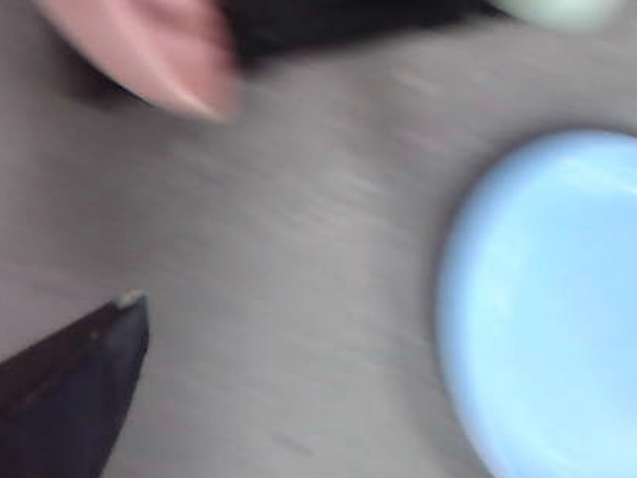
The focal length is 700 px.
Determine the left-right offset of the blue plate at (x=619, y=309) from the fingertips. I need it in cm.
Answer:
Right 11.3 centimetres
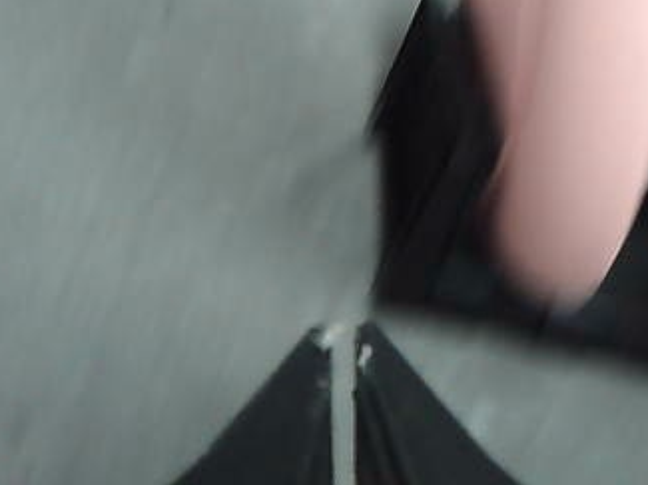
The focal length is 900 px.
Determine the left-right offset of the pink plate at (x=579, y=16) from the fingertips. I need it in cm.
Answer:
Right 6.5 centimetres
